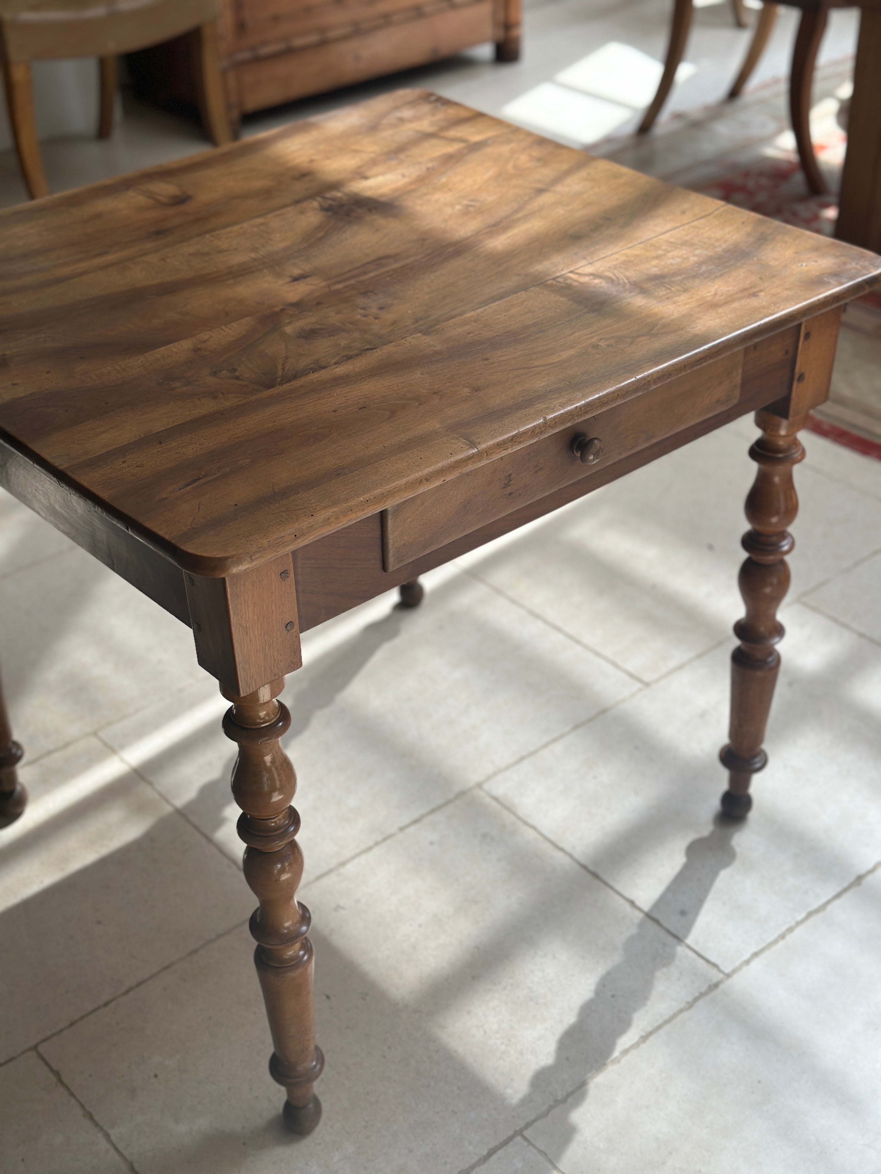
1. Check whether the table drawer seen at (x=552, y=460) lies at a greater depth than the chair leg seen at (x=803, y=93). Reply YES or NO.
NO.
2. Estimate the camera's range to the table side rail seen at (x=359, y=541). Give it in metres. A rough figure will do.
1.85 m or so.
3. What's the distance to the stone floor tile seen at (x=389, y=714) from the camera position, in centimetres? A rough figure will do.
Approximately 272 cm.
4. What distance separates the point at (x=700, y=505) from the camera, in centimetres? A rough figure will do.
Approximately 317 cm.
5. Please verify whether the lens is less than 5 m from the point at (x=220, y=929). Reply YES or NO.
YES.
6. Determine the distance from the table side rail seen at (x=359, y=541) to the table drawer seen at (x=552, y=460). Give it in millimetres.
Approximately 231 mm.
